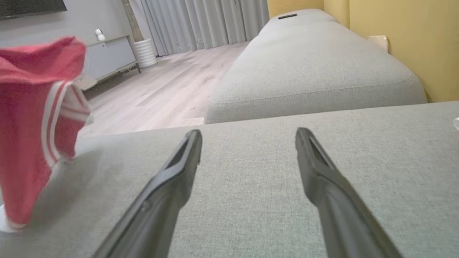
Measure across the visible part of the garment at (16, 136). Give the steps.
Real size: about 21.5 cm
Endpoints: (16, 47), (16, 231)
Apparent size = 231 - 47 = 184 px
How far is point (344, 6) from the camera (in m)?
1.438
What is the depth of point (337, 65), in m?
0.610
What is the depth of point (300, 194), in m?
0.219
